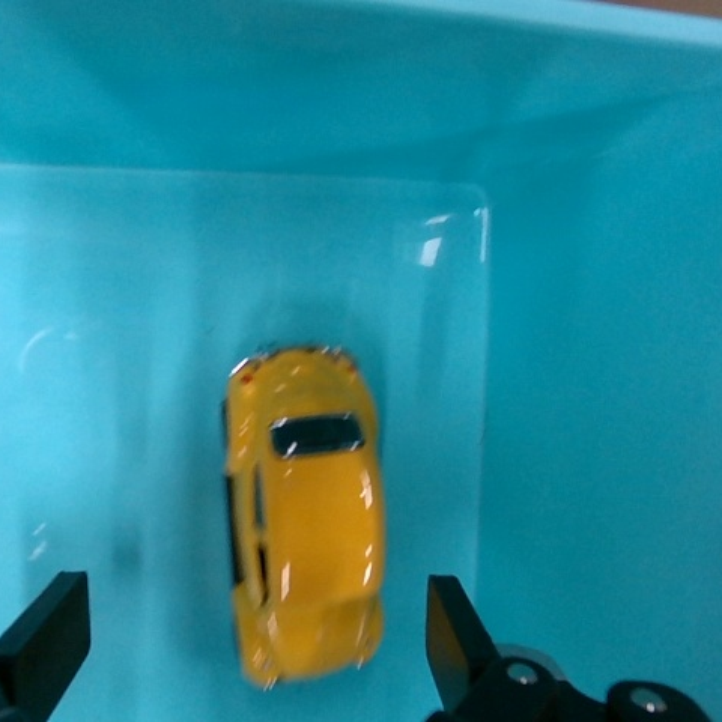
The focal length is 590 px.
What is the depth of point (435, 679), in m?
0.138
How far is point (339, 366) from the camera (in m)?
0.164
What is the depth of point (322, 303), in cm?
18.6
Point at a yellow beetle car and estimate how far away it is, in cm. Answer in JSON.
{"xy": [306, 513], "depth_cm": 14.8}
